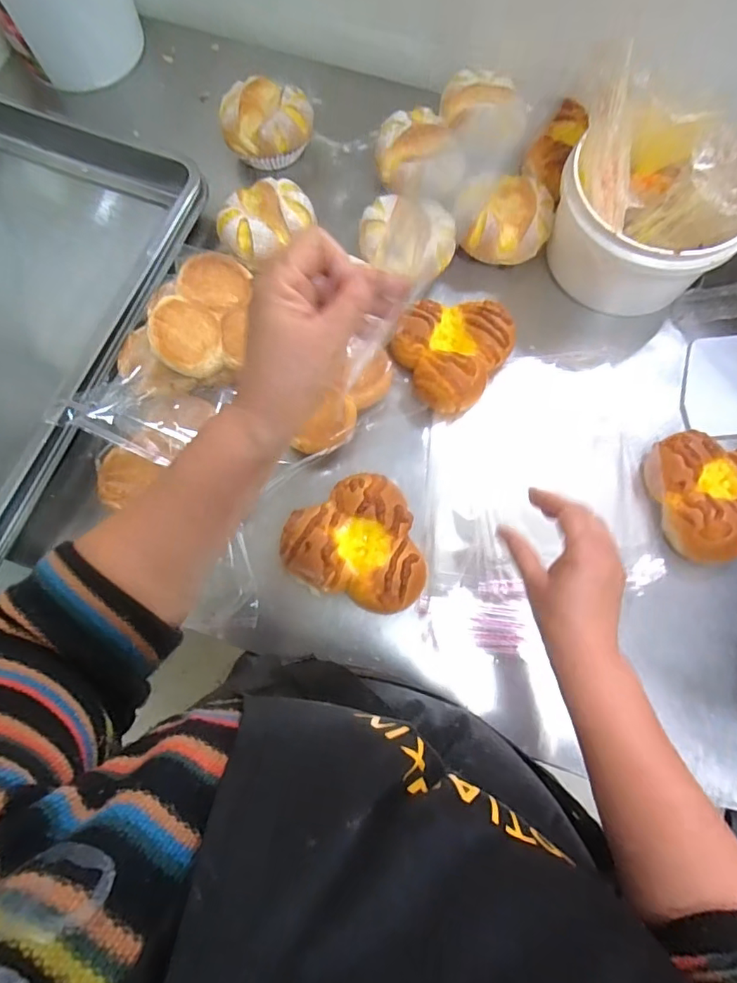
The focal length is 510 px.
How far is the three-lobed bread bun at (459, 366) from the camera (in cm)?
59.5
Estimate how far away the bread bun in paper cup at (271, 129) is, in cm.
67.8
